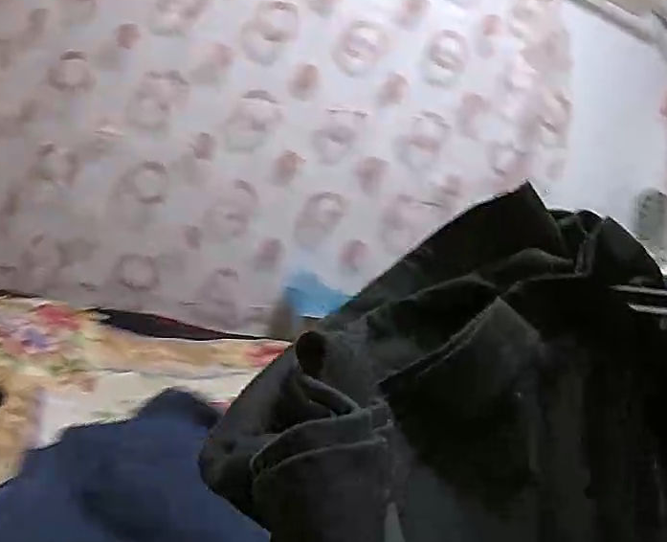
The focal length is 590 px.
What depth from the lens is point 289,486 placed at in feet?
0.284

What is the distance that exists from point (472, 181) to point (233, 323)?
101.7 centimetres

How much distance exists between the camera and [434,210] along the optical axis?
84.66 inches

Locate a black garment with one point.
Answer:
(498, 363)

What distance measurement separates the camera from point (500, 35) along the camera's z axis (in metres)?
2.031

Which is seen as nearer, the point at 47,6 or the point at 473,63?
the point at 47,6

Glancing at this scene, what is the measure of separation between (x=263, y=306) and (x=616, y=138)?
1618mm

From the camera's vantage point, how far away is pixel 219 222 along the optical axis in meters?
1.990

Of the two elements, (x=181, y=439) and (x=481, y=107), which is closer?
(x=181, y=439)

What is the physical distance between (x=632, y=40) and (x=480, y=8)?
2.408ft

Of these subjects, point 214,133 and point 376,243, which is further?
point 376,243

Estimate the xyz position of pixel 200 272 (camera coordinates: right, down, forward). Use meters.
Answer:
(-0.460, -0.002, 2.013)

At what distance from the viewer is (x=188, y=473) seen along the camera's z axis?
0.278m

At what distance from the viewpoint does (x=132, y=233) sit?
1.921 meters

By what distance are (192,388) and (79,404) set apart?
255 mm

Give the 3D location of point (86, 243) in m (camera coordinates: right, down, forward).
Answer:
(-0.837, -0.114, 1.886)

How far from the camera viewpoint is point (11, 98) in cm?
170.2

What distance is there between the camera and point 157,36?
1.783m
